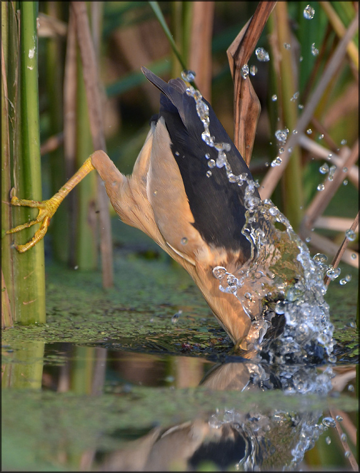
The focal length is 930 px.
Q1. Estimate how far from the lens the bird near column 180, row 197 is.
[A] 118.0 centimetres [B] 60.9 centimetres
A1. B

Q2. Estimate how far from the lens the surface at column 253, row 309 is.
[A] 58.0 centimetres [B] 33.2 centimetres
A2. A

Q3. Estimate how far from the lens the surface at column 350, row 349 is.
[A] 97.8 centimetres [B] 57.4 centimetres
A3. B

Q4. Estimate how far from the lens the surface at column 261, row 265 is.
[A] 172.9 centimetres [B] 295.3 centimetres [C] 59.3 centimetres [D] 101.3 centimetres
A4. C

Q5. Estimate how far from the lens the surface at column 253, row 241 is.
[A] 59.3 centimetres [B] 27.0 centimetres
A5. A

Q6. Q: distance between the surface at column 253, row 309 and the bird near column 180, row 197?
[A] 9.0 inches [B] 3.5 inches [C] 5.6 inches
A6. B

